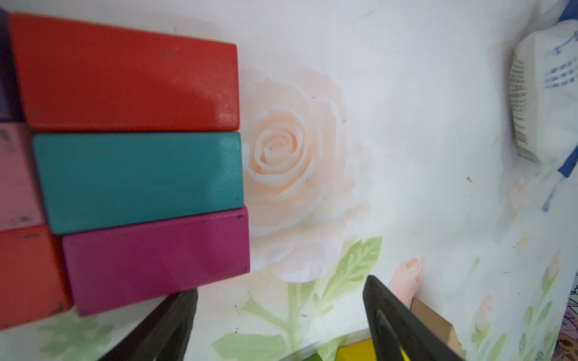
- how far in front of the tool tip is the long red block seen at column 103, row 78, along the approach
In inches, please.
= 0.3
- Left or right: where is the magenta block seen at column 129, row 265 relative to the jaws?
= left
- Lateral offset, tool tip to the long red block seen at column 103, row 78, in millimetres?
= left 57
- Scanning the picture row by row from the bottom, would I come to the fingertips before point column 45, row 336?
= no
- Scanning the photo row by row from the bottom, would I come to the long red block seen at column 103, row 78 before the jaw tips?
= no
